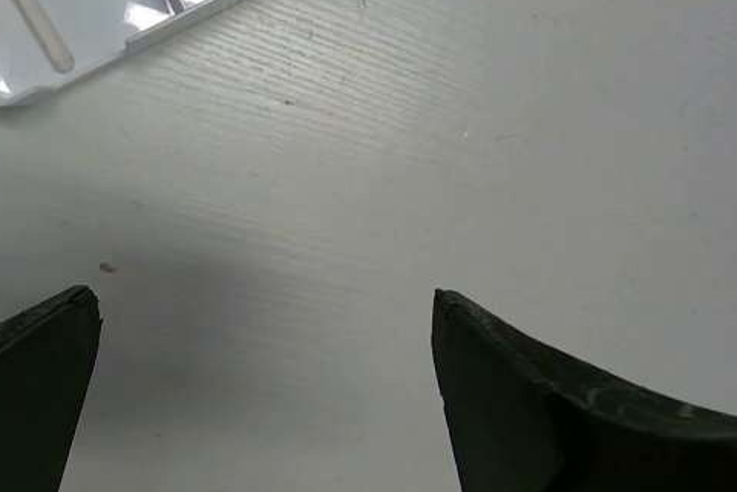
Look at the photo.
Does the end effector have to travel left to line up with the pale thin strip near (x=52, y=43)?
(a) Yes (b) No
Answer:
a
Approach-axis distance from fingertips to the pale thin strip near (x=52, y=43), please.
(a) 4.6 in (b) 9.8 in
Answer:
a
